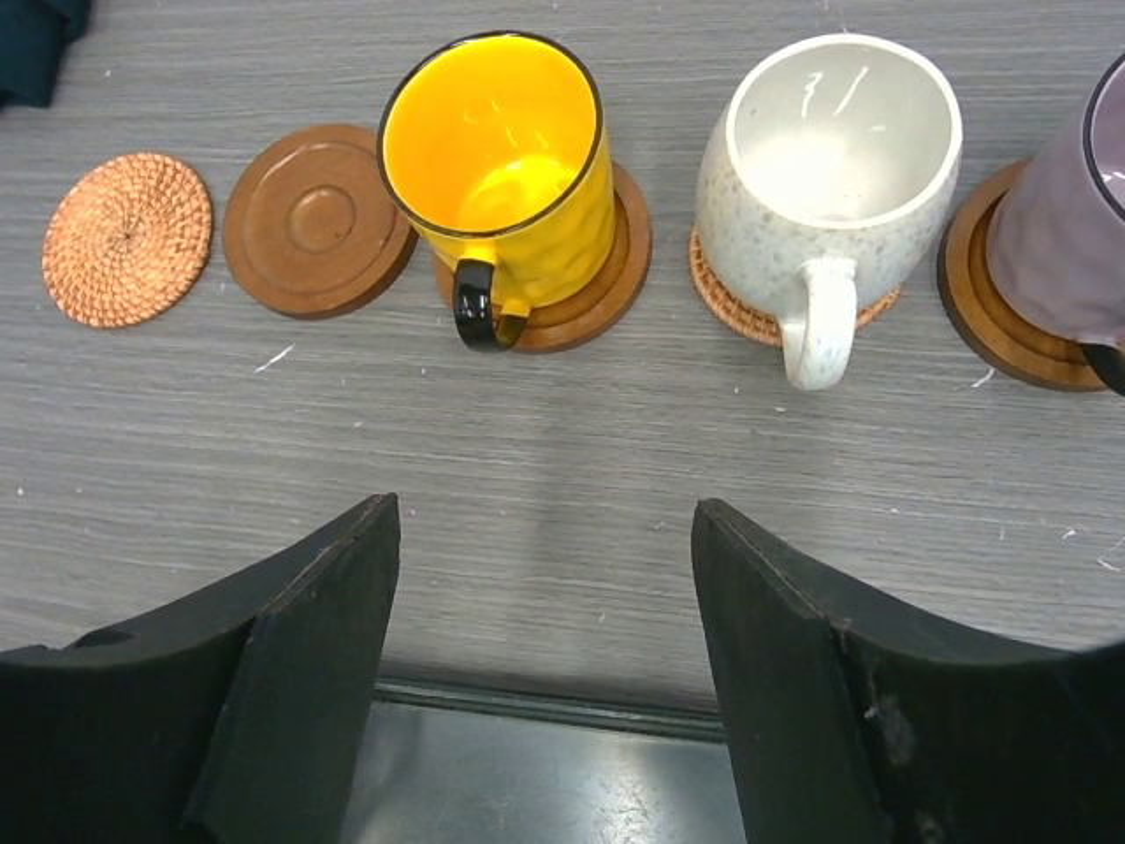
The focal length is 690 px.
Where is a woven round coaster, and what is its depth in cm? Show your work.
Pixel: (127, 245)
Endpoints: (60, 308), (194, 174)
Apparent size = √((194 − 60)² + (308 − 174)²) = 190 px
Real size ≈ 10.7 cm
Distance = focal length × real size / apparent size = 690 × 10.7 / 190 = 38.9 cm
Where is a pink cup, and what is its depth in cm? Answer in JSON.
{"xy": [1057, 232], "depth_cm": 24.4}
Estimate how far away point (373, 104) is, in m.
0.384
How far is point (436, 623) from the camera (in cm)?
31.9
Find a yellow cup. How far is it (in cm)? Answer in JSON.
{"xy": [494, 145], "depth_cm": 32.5}
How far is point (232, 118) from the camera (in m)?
0.398
